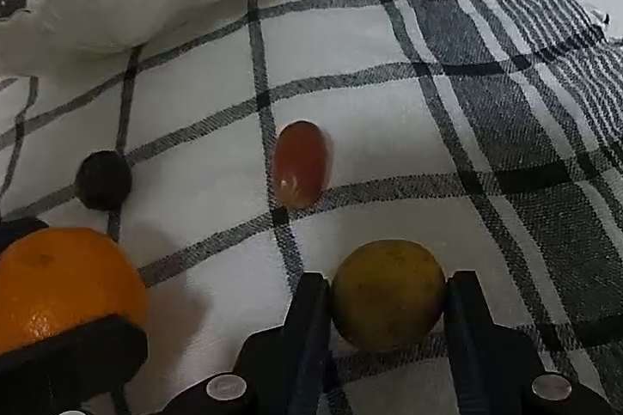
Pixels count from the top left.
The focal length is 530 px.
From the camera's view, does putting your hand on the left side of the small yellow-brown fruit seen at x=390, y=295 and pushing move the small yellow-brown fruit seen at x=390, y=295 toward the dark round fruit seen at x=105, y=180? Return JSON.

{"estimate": "no"}

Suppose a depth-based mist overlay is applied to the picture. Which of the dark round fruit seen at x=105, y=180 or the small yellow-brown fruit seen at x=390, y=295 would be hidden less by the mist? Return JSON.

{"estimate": "the small yellow-brown fruit"}

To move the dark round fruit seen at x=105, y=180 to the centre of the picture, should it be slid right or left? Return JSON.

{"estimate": "right"}

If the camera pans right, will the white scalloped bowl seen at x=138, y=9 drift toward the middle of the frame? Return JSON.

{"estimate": "no"}

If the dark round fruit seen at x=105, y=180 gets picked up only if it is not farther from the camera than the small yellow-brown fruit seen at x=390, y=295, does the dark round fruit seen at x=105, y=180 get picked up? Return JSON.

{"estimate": "no"}

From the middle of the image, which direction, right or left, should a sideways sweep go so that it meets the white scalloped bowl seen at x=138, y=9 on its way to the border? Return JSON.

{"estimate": "left"}

